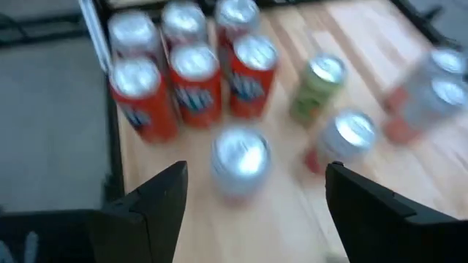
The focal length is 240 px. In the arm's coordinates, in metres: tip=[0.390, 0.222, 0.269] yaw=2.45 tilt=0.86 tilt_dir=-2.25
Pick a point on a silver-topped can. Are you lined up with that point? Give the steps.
Silver-topped can: pixel (348, 134)
Spot straight below the gripper: (247, 232)
Gap right in the picture ≈ 0.126 m
Gap up in the picture ≈ 0.103 m
Picture right, in the arm's axes = (cos(yaw), sin(yaw)) = (cos(2.45), sin(2.45)) = (-0.770, 0.638)
Picture up, in the arm's axes = (-sin(yaw), cos(yaw)) = (-0.638, -0.770)
Move = gap right · picture right + gap up · picture up = 0.126 · (-0.770, 0.638) + 0.103 · (-0.638, -0.770) = (-0.163, 0.001) m
New position = tip + move = (0.390, 0.222) + (-0.163, 0.001) = (0.227, 0.223) m
Length of the move = √((-0.163)² + 0.001²) = 0.163 m
Lined up (within 0.02 m)? 0.163 ≥ 0.02, so no
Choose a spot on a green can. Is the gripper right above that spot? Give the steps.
Green can: pixel (324, 74)
Spot straight below the gripper: (247, 232)
Gap right in the picture ≈ 0.119 m
Gap up in the picture ≈ 0.214 m
Picture right, in the arm's axes = (cos(yaw), sin(yaw)) = (cos(2.45), sin(2.45)) = (-0.770, 0.638)
Picture up, in the arm's axes = (-sin(yaw), cos(yaw)) = (-0.638, -0.770)
Move = gap right · picture right + gap up · picture up = 0.119 · (-0.770, 0.638) + 0.214 · (-0.638, -0.770) = (-0.228, -0.089) m
New position = tip + move = (0.390, 0.222) + (-0.228, -0.089) = (0.162, 0.133) m
Length of the move = √((-0.228)² + (-0.089)²) = 0.245 m
Lined up (within 0.02 m)? 0.245 ≥ 0.02, so no
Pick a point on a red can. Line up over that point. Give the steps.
Red can: pixel (195, 72)
Spot straight below the gripper: (247, 232)
Gap right in the picture ≈ -0.064 m
Gap up in the picture ≈ 0.169 m
Picture right, in the arm's axes = (cos(yaw), sin(yaw)) = (cos(2.45), sin(2.45)) = (-0.770, 0.638)
Picture up, in the arm's axes = (-sin(yaw), cos(yaw)) = (-0.638, -0.770)
Move = gap right · picture right + gap up · picture up = -0.064 · (-0.770, 0.638) + 0.169 · (-0.638, -0.770) = (-0.059, -0.171) m
New position = tip + move = (0.390, 0.222) + (-0.059, -0.171) = (0.331, 0.051) m
Length of the move = √((-0.059)² + (-0.171)²) = 0.181 m
Already lined up (within 0.02 m)? 0.181 ≥ 0.02, so no
